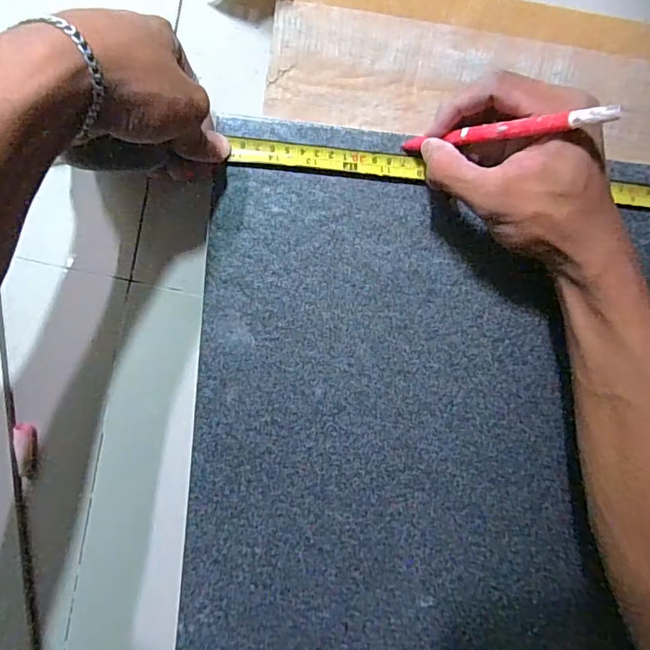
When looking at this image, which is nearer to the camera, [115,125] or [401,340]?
[115,125]

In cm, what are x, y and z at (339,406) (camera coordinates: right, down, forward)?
(1.0, 5.8, 37.2)

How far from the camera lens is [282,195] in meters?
0.340

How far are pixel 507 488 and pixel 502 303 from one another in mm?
142

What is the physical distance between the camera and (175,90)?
0.819 ft

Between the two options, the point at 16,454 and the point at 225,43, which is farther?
the point at 16,454

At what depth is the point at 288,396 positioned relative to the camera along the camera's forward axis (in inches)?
14.53

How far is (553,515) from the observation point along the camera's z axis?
402 mm

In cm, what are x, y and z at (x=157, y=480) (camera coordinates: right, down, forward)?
(-12.6, 11.5, 38.9)

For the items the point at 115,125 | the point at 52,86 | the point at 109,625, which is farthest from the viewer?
the point at 109,625

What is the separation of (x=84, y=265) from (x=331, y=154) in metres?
0.192

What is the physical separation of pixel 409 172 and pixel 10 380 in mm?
319

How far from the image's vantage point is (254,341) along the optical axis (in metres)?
0.360

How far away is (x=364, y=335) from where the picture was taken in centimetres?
36.4

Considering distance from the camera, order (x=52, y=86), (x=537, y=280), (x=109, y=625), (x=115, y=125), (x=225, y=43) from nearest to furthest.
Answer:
1. (x=52, y=86)
2. (x=115, y=125)
3. (x=225, y=43)
4. (x=537, y=280)
5. (x=109, y=625)

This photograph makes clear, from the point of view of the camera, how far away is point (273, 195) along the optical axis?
34.0 centimetres

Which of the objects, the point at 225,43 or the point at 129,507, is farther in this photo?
the point at 129,507

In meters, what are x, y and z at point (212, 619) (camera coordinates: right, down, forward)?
(-0.084, 0.217, 0.397)

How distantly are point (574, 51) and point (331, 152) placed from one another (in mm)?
181

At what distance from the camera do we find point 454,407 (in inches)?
14.93

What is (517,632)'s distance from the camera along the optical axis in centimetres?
42.4

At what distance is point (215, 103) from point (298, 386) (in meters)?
0.206

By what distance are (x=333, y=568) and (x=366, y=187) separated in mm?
282
